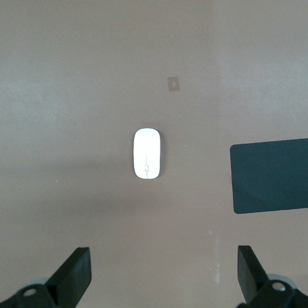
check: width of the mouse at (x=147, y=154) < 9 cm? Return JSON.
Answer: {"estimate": true}
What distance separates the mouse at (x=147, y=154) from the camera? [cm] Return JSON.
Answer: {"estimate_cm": 54.5}
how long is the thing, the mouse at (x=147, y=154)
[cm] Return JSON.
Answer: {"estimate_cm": 11.0}
